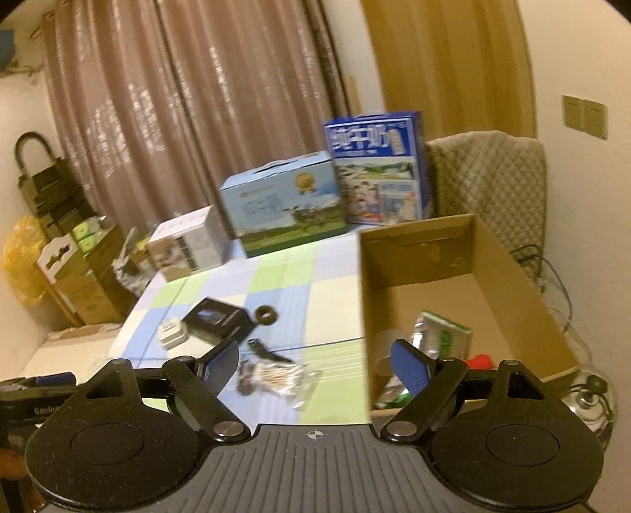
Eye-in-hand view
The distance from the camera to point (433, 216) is 30 inches.
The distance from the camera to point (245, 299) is 25 inches.
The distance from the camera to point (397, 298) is 20 inches.
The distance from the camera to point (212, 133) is 56 inches.
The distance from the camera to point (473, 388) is 3 inches.
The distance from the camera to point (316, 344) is 19 inches.
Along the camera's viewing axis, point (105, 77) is 44 inches out.
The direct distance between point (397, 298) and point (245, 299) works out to 13 inches.
